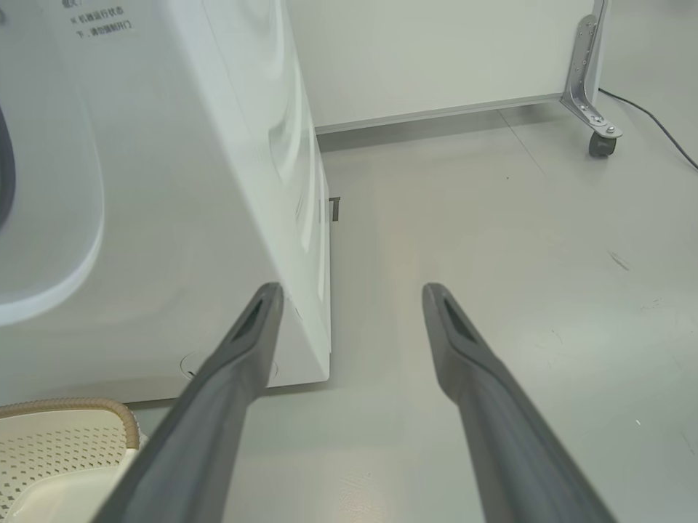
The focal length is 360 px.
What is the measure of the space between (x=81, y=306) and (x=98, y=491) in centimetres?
25.1

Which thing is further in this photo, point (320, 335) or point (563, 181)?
point (563, 181)

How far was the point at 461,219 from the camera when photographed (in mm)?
641

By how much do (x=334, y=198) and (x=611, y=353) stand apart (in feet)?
1.70

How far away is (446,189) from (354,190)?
7.11 inches

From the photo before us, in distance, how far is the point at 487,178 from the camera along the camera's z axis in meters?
0.72

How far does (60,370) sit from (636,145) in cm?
102.0

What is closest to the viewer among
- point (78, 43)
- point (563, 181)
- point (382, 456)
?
point (78, 43)

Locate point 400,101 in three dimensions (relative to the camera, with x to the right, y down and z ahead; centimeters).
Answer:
(10.6, -33.0, 76.5)

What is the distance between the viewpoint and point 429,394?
1.384ft

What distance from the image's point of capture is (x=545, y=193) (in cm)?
66.5

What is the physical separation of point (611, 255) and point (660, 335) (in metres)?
0.14

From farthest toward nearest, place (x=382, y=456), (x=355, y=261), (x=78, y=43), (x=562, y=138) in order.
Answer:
(x=562, y=138) > (x=355, y=261) > (x=382, y=456) > (x=78, y=43)

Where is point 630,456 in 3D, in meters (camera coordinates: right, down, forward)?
(0.288, 0.199, 0.350)

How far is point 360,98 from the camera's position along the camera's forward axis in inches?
29.67

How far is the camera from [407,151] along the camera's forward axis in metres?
0.82

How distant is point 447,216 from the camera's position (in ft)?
2.14

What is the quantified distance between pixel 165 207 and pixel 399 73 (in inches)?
24.77

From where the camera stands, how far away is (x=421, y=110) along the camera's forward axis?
78.1 cm

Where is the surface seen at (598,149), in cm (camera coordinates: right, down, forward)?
(47.8, -21.4, 70.7)

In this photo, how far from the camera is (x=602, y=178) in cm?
67.4

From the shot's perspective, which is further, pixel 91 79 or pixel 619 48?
pixel 619 48
